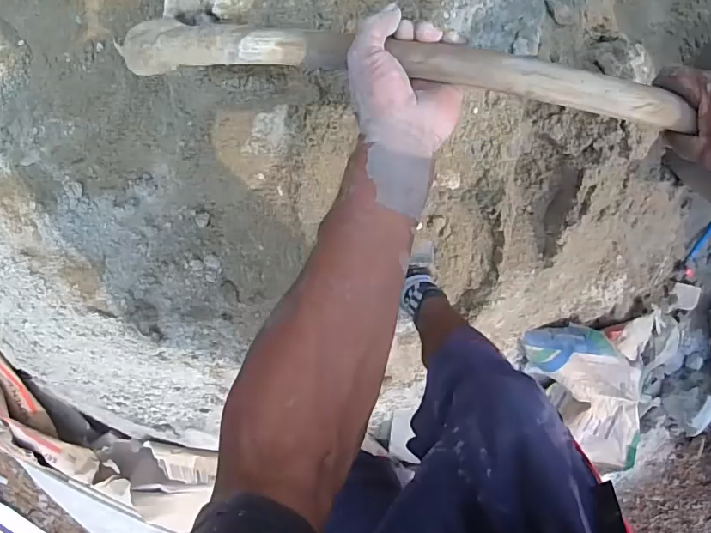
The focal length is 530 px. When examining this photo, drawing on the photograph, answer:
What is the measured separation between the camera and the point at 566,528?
1.523ft

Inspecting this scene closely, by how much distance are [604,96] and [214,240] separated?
761 millimetres

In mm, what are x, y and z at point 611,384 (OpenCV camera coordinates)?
(759, 374, 1429)

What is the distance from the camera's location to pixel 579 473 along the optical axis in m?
0.52

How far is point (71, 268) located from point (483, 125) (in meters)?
0.78

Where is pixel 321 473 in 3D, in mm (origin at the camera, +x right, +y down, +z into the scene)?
(-21, 126, 301)

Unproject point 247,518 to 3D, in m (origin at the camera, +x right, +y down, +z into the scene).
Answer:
(-0.055, 0.130, 0.244)

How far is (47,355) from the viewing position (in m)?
1.24

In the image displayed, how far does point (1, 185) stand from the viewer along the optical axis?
74.3 centimetres

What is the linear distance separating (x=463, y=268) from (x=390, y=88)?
0.71m

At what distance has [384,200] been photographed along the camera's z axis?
1.165ft

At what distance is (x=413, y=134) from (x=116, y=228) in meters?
0.71

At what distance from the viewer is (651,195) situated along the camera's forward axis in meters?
1.30

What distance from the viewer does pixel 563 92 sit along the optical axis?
35.4 centimetres

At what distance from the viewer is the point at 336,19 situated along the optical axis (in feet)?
1.79

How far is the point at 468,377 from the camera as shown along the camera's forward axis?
64.7 centimetres
